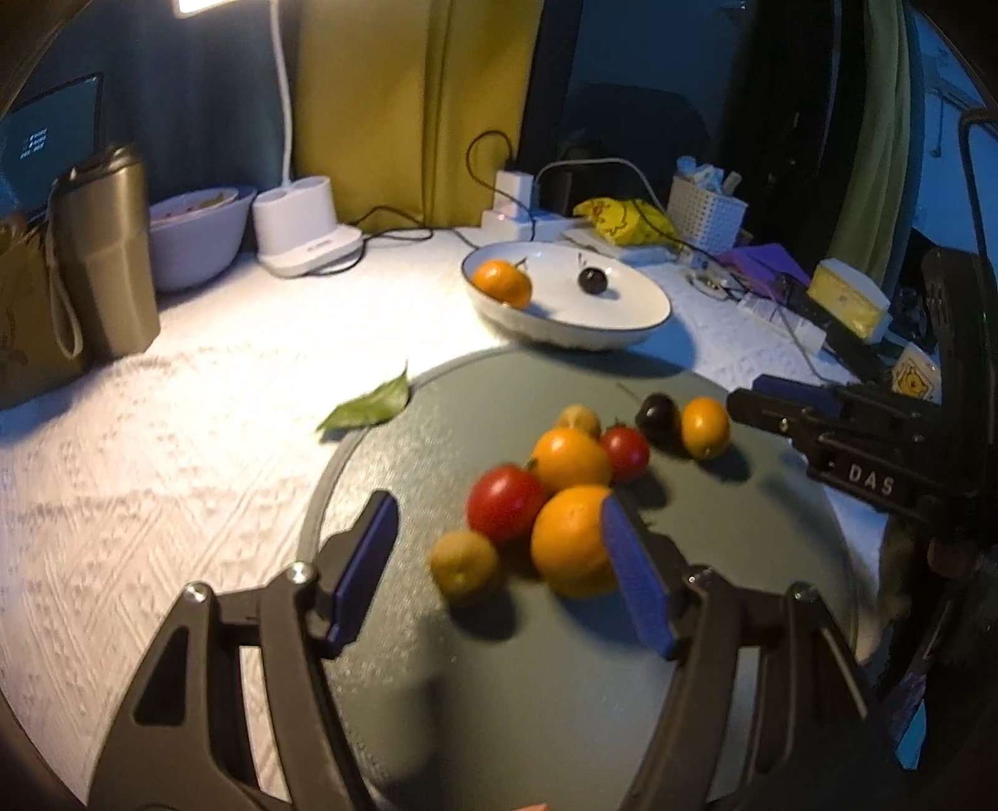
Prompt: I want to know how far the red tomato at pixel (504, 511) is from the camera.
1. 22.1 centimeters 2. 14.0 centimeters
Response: 2.

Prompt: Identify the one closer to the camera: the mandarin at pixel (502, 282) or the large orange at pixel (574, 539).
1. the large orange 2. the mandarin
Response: 1.

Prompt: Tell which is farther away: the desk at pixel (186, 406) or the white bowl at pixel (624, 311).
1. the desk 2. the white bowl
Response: 2.

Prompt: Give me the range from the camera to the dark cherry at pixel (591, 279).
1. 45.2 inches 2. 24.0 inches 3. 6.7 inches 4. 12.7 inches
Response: 4.

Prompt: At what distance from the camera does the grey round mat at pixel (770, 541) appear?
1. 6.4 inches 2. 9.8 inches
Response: 1.

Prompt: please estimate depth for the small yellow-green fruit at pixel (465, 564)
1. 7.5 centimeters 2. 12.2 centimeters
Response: 2.

